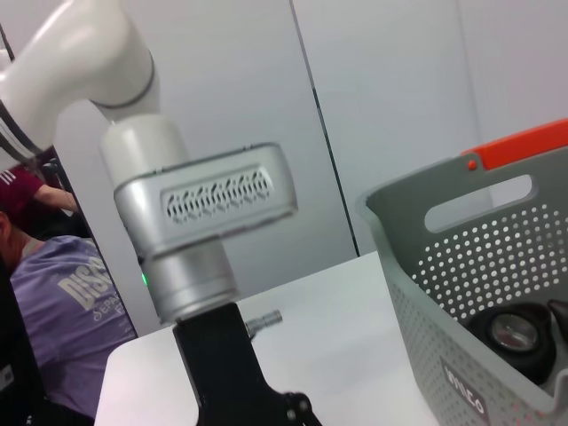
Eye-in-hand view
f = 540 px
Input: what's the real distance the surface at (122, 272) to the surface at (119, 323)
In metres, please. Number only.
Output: 0.439
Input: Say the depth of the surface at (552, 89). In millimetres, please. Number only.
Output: 660
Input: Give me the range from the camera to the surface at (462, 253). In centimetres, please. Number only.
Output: 52.5
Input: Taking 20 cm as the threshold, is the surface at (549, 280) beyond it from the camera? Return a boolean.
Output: True
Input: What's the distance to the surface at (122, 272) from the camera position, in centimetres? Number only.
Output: 83.4
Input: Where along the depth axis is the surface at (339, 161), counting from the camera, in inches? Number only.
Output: 32.9
